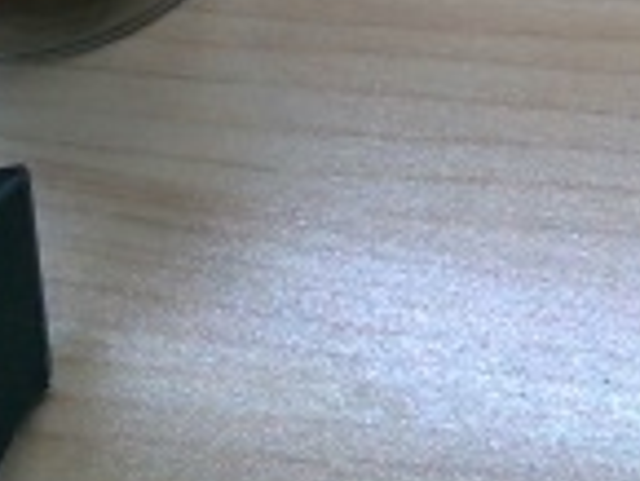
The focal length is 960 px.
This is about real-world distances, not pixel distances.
What distance separates the spot at (306, 41) from the spot at (346, 359)?
About 0.045 m apart.

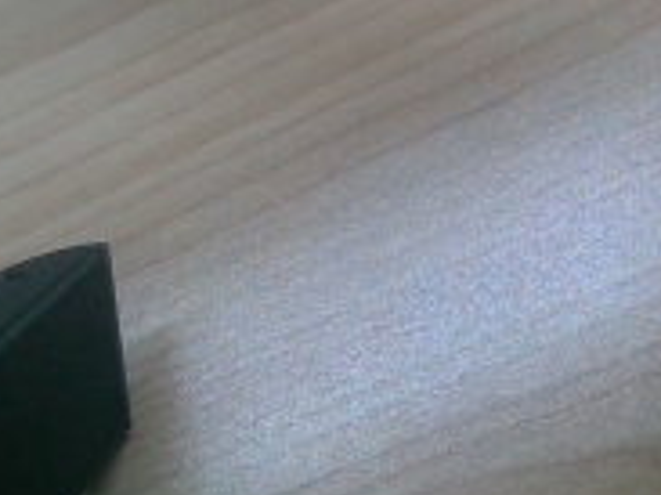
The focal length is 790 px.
What distance separates the spot at (409, 251) from the spot at (409, 139)?
About 0.021 m apart.

